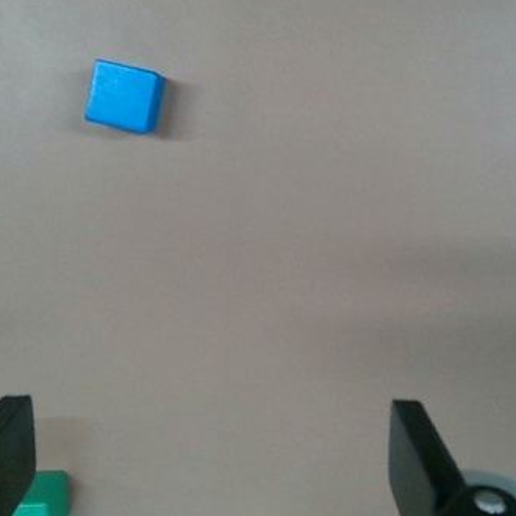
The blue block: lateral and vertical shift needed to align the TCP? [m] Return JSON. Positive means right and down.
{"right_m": -0.090, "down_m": -0.099}
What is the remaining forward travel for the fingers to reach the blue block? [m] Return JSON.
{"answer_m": 0.324}
